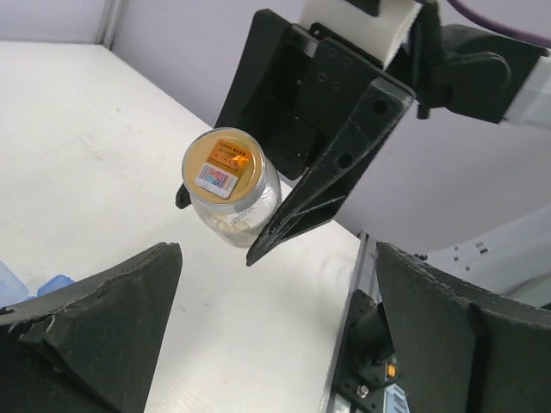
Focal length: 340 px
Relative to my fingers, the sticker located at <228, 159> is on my left.
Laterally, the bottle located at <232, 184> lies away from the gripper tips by 2.0 centimetres left.
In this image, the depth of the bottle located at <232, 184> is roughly 15.4 centimetres.
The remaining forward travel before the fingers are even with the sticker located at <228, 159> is 3.6 centimetres.
